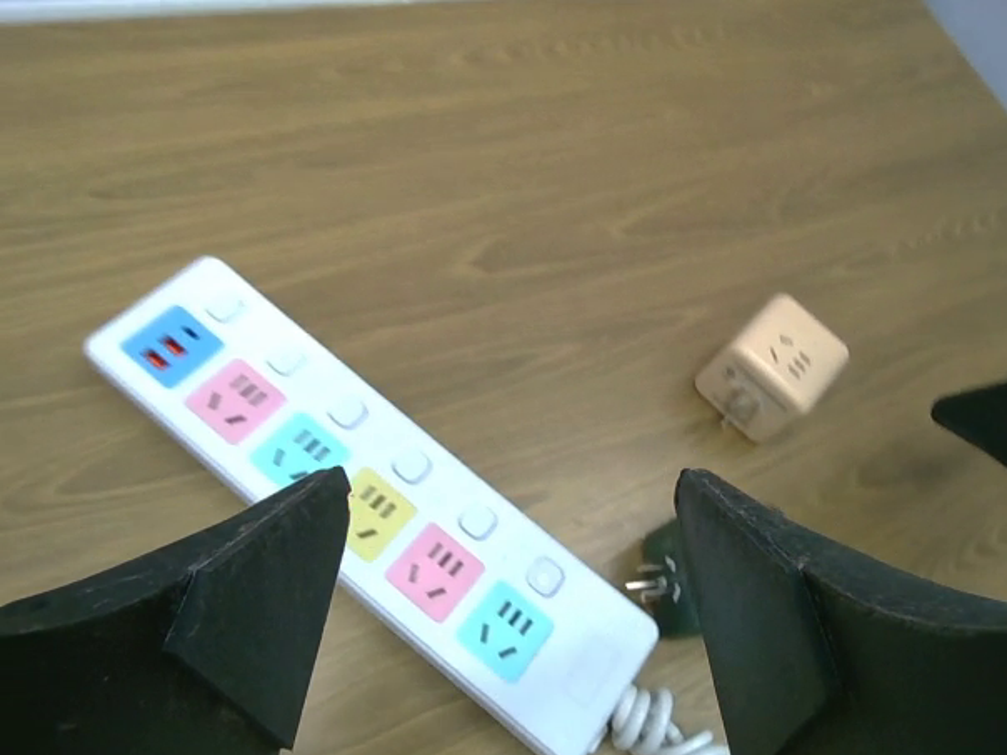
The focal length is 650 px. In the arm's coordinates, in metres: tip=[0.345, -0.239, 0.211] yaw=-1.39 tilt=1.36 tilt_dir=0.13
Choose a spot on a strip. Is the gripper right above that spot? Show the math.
Strip: at (249, 402)
Spot straight below the gripper: (446, 607)
Gap right in the image ≈ -0.099 m
Gap up in the image ≈ 0.091 m
Image right, in the arm's axes = (cos(yaw), sin(yaw)) = (cos(-1.39), sin(-1.39)) = (0.180, -0.984)
Image up, in the arm's axes = (-sin(yaw), cos(yaw)) = (0.984, 0.180)
Move = gap right × image right + gap up × image up = -0.099 × (0.180, -0.984) + 0.091 × (0.984, 0.180) = (0.072, 0.114) m
Target = tip + move = (0.345, -0.239) + (0.072, 0.114) = (0.417, -0.125) m
Length of the move = √(0.072² + 0.114²) = 0.135 m
Lined up (within 0.02 m)? 0.135 ≥ 0.02, so no
